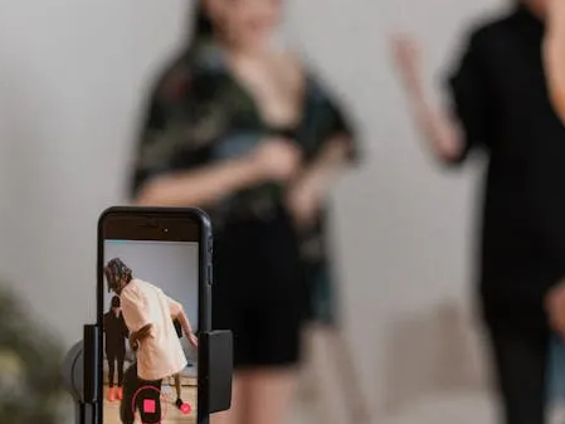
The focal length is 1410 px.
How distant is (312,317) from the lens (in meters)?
3.08

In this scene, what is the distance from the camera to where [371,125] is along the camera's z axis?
366 centimetres

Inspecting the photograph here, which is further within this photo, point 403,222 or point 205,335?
point 403,222

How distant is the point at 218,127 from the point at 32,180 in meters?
0.94

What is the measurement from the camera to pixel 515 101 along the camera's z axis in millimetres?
2725

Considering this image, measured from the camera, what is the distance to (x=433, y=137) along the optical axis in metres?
2.97

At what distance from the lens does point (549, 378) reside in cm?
280

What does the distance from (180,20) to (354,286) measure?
3.00 feet

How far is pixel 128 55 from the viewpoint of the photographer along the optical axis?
3971 millimetres

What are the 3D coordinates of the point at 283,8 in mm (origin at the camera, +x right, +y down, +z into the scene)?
(3, -487, 3367)

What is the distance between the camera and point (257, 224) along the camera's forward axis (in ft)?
9.29

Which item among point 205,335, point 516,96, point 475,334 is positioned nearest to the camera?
point 205,335

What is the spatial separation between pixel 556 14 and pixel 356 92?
8.02 feet

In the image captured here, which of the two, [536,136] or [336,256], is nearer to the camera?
[536,136]

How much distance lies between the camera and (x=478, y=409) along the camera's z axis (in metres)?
3.55

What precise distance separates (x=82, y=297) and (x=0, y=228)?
449 mm

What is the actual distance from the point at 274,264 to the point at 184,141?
0.31 meters

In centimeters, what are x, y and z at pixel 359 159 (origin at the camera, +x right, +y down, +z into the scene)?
(17, -12, 310)

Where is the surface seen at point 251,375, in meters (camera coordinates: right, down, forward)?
(-0.06, 0.33, 2.84)

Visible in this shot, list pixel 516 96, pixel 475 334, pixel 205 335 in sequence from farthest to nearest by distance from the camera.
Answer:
pixel 475 334
pixel 516 96
pixel 205 335

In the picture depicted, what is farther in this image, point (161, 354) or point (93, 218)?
point (93, 218)

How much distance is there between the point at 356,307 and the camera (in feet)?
12.1

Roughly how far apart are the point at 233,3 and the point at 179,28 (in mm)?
1116
